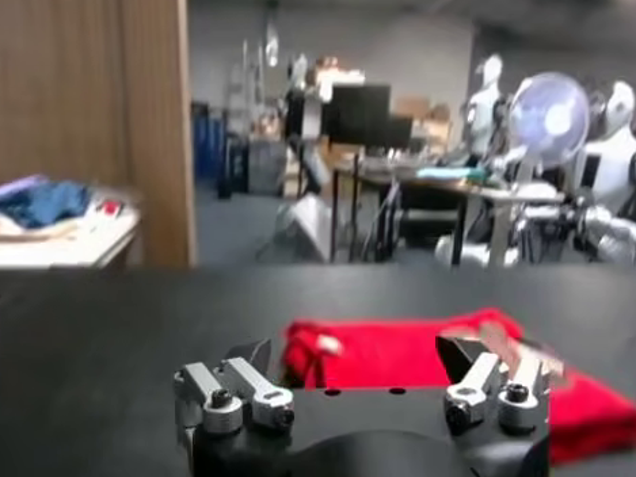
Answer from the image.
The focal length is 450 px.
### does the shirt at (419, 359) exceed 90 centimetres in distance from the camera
no

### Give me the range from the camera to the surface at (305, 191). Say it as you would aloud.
four hundred twenty-one centimetres

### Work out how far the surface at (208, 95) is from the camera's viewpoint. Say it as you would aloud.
seven hundred centimetres

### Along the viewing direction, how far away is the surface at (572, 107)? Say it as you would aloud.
one hundred sixty-six centimetres

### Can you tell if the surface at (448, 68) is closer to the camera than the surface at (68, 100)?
no

